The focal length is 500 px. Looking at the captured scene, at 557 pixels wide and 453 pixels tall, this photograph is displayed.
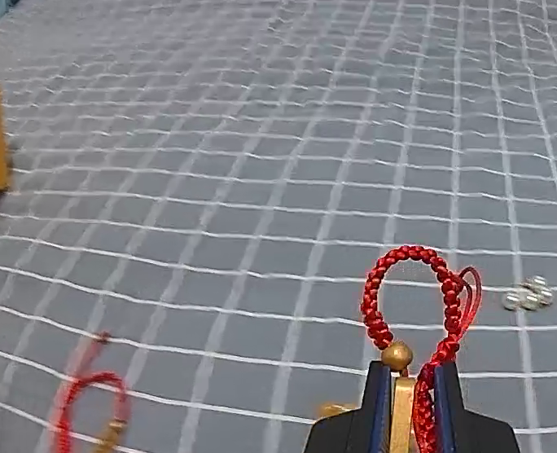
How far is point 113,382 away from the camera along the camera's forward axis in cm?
30.7

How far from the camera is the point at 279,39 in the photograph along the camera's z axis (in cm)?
70.4

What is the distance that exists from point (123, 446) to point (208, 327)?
10.0 cm

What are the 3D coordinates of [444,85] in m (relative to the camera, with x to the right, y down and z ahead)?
(0.193, -0.173, 0.568)

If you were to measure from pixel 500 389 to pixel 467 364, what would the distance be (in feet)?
0.09

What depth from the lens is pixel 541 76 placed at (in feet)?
1.90

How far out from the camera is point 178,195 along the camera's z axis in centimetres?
44.9

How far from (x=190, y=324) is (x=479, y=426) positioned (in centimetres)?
27.5

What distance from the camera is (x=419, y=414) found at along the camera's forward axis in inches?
4.37

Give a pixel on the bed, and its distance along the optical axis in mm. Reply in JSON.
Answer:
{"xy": [323, 92], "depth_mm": 574}

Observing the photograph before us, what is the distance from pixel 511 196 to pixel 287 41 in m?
0.42

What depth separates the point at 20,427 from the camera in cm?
28.5

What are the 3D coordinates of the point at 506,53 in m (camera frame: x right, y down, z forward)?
(0.311, -0.254, 0.632)

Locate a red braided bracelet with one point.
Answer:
(417,320)

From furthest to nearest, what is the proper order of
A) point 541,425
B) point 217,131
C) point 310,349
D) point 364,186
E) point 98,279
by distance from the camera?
point 217,131 > point 364,186 > point 98,279 > point 310,349 > point 541,425

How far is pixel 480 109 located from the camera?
0.52 meters

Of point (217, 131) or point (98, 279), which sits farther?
point (217, 131)

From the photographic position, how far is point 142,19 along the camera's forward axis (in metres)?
0.85

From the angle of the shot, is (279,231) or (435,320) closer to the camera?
(435,320)
